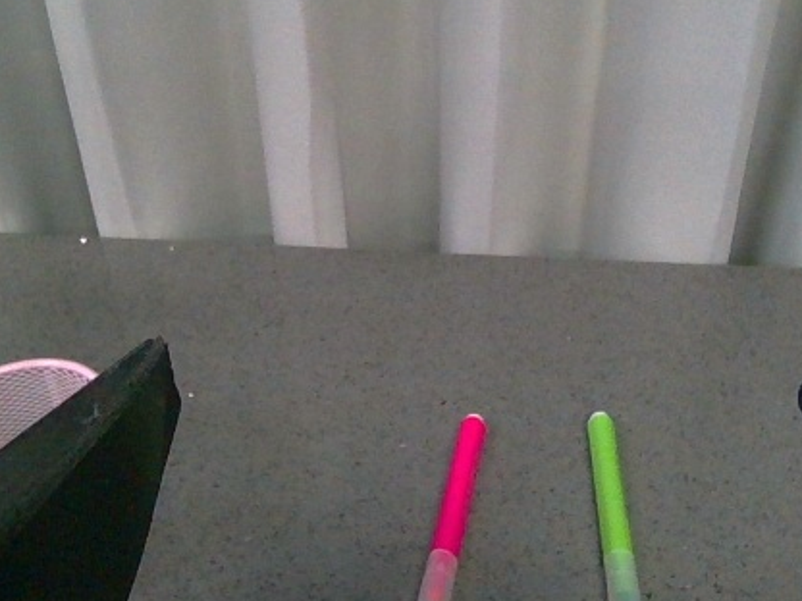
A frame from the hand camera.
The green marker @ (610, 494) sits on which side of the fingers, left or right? The green marker @ (610, 494)? right.
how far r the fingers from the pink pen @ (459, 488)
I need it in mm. 349 mm, roughly.
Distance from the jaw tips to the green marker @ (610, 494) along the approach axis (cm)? Approx. 20.3 cm.
